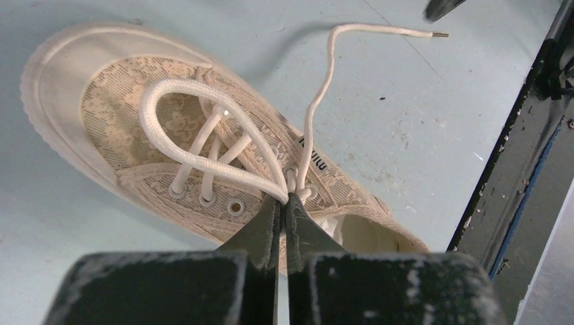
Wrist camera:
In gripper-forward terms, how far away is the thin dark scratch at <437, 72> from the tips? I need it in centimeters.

16 cm

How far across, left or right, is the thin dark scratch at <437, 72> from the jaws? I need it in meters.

0.14 m to the right

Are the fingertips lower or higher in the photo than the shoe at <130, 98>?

lower

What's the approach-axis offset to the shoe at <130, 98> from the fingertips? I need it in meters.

0.04 m

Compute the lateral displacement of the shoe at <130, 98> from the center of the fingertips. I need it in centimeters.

8 cm to the left

